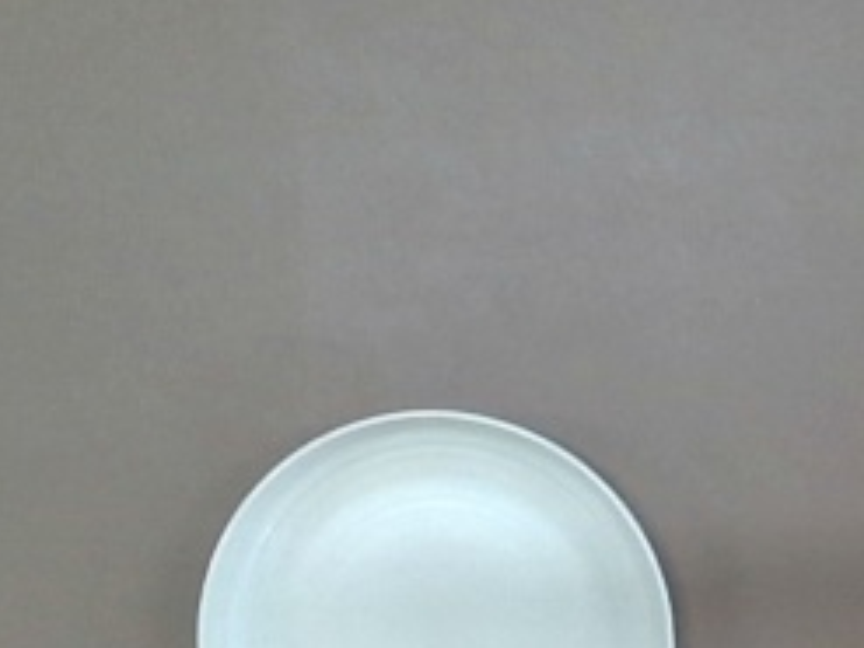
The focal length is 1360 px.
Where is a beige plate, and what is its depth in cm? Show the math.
Pixel: (432, 642)
Opposite edges: (197, 644), (676, 644)
Apparent size = 676 - 197 = 479 px
True size: about 20.0 cm
Distance from the camera = focal length * true size / apparent size = 1360 * 20.0 / 479 = 56.8 cm
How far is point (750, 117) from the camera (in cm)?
56.0
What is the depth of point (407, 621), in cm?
58.3
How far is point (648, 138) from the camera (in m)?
0.562
